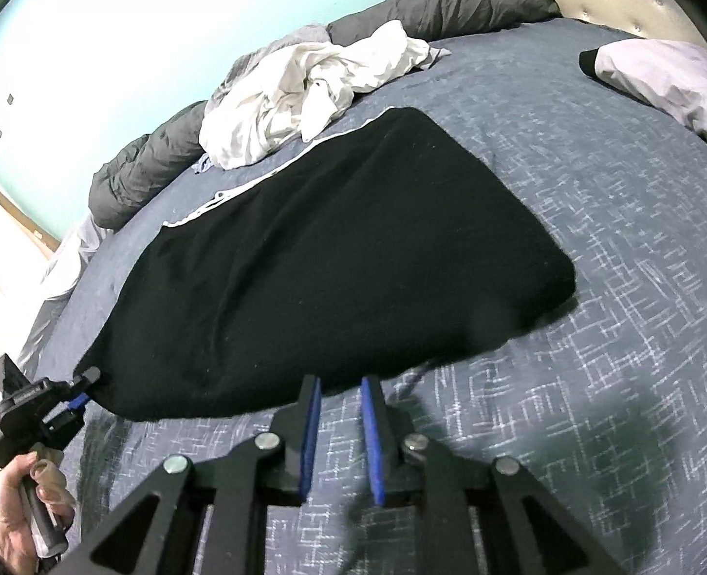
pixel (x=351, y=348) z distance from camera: 5.9 inches
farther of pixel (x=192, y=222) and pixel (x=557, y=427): Pixel (x=192, y=222)
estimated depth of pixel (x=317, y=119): 16.9 inches
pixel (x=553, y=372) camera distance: 4.3 inches
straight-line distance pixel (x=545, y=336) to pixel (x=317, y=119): 17.8 inches
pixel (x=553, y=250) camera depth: 5.0 inches
